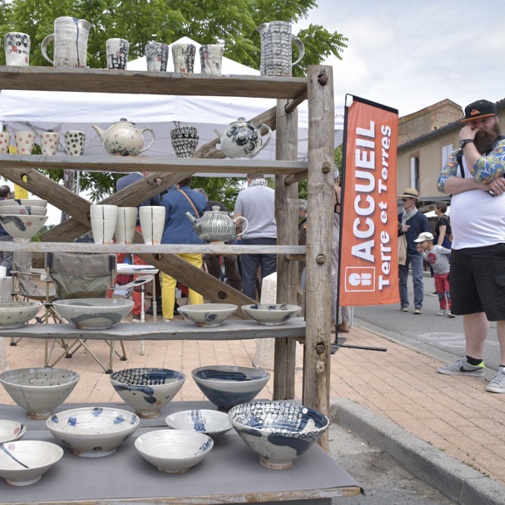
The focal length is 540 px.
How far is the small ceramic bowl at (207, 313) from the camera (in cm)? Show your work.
Opposite edges: (178, 310), (236, 310)
Actual size: about 29.7 cm
Apparent size = 236 - 178 = 58 px
Distance from the camera = focal length * actual size / apparent size = 540 * 29.7 / 58 = 276.5 cm
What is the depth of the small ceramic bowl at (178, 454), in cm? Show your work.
Opposite edges: (134, 444), (213, 444)
Actual size: about 34.8 cm
Apparent size = 213 - 134 = 79 px
Distance from the camera = focal length * actual size / apparent size = 540 * 34.8 / 79 = 237.9 cm
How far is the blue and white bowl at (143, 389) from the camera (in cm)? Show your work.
Opposite edges: (110, 379), (185, 379)
Actual size: about 38.5 cm
Apparent size = 185 - 110 = 75 px
Distance from the camera = focal length * actual size / apparent size = 540 * 38.5 / 75 = 277.2 cm
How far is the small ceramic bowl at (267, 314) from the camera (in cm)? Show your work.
Opposite edges: (241, 309), (301, 309)
Actual size: about 31.2 cm
Apparent size = 301 - 241 = 60 px
Distance from the camera = focal length * actual size / apparent size = 540 * 31.2 / 60 = 280.8 cm
